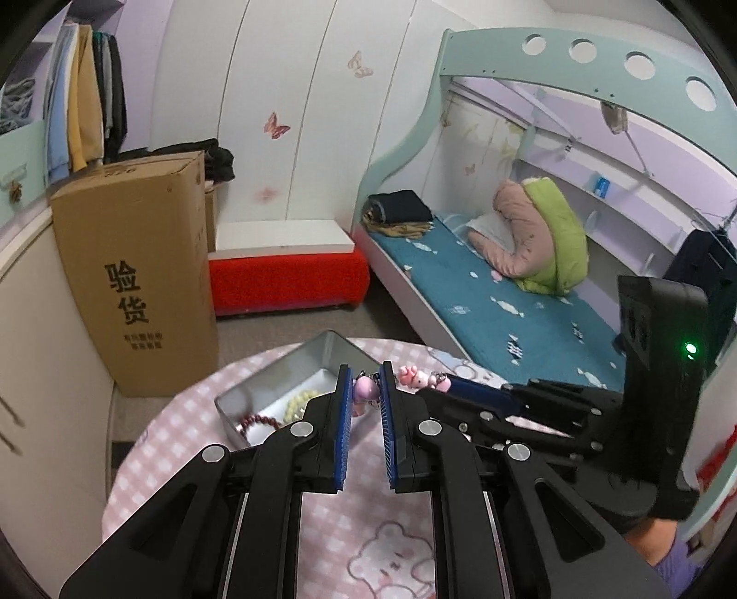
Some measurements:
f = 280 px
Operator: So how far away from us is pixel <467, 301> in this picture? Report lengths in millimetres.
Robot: 1090 mm, roughly.
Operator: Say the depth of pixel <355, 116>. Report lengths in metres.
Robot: It's 1.204 m away.
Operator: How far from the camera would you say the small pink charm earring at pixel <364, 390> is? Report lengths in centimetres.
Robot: Close to 11.9 cm.
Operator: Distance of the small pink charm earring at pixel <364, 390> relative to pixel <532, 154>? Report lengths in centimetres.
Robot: Around 225.7 cm, point to point.
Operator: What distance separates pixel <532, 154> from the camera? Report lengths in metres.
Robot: That's 1.606 m.
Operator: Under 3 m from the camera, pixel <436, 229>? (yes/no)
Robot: yes
